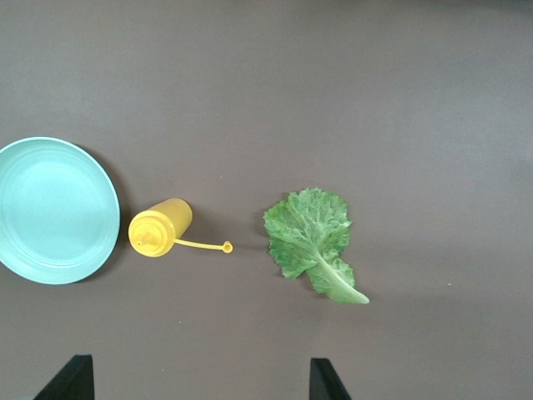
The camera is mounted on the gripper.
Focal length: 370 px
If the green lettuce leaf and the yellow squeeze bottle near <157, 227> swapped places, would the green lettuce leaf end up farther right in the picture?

No.

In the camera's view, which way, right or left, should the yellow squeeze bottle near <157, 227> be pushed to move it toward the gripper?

Right.

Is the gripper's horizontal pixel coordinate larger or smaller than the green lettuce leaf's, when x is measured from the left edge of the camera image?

Smaller.

